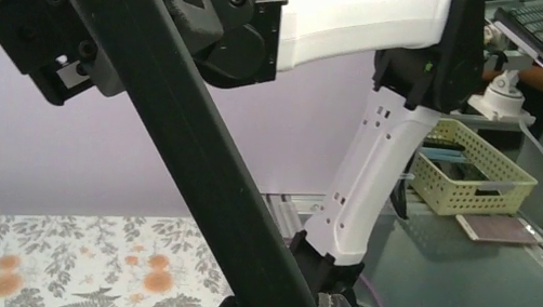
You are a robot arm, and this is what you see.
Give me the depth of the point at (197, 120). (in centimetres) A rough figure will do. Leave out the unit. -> 8
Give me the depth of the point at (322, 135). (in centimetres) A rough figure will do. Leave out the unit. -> 85
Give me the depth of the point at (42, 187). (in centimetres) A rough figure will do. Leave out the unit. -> 78
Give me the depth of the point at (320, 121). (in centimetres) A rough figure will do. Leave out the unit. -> 83
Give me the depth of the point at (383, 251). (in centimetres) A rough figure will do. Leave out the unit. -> 79
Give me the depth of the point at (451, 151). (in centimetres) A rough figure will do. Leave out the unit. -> 109
